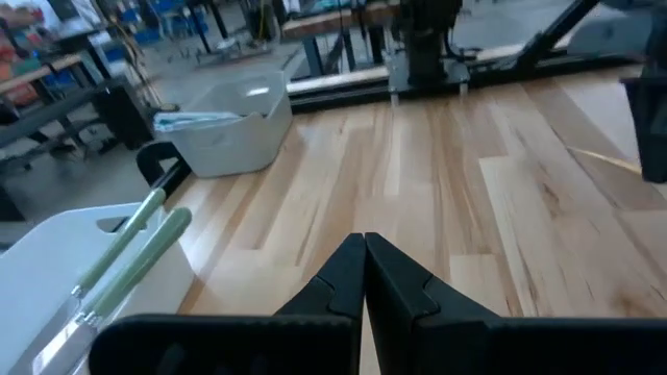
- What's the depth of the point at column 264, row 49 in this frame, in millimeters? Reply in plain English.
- The camera is separated from the point at column 264, row 49 by 5183 mm.
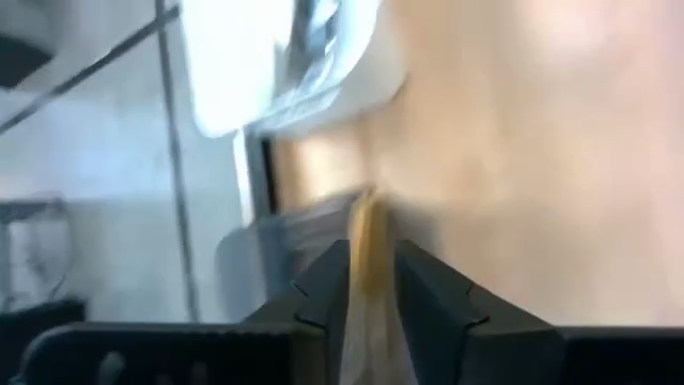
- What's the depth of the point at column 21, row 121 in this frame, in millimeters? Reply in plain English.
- The camera is separated from the point at column 21, row 121 by 2747 mm.
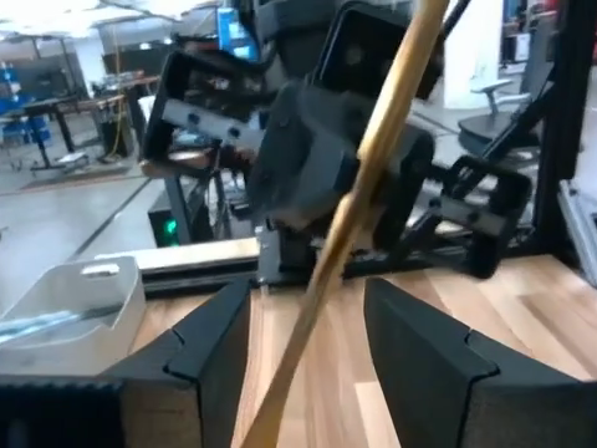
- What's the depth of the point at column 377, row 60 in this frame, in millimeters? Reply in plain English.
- The camera is separated from the point at column 377, row 60 by 205 mm.
